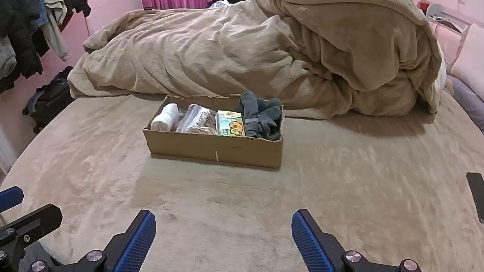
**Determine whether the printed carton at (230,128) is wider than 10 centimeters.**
no

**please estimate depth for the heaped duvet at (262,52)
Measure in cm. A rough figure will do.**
44

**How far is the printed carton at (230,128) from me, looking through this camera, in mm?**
375

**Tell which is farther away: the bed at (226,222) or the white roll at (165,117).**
white roll

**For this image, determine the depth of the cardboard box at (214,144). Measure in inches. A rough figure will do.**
15

